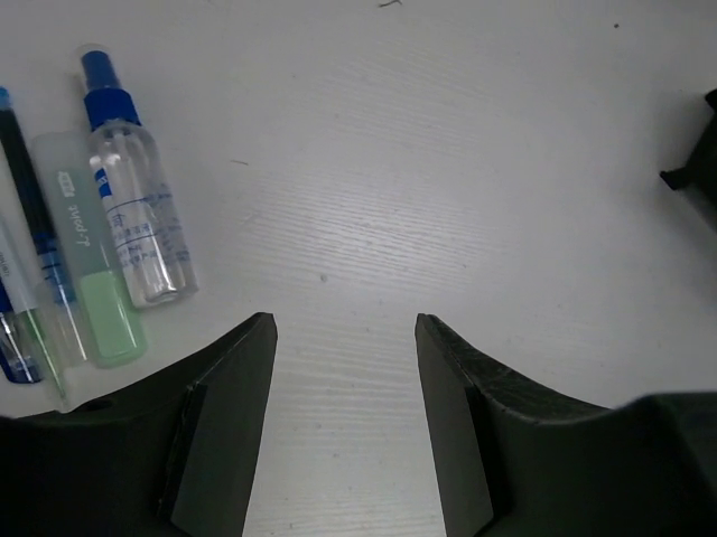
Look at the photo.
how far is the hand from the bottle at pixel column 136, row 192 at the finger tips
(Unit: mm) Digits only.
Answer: 128
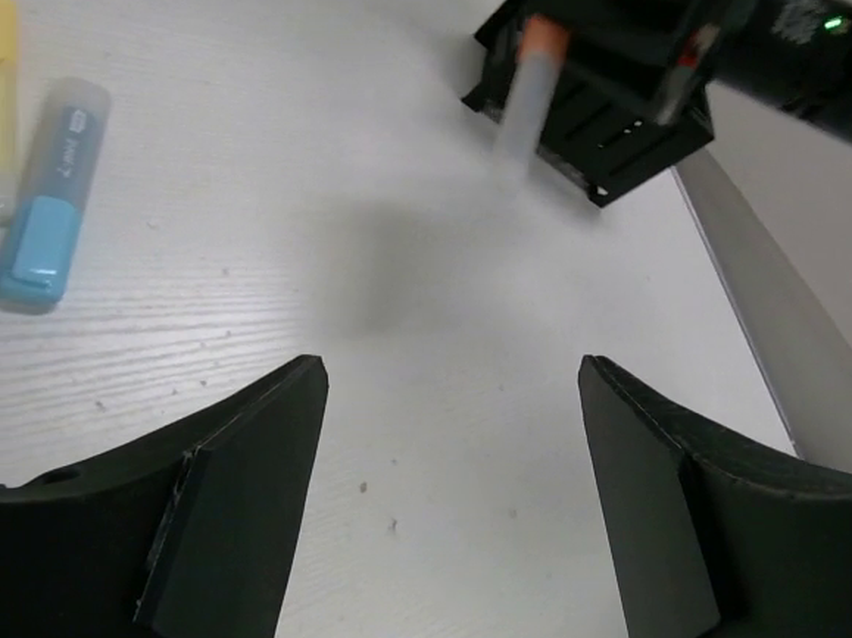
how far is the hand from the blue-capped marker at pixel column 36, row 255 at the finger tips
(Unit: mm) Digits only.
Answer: 198
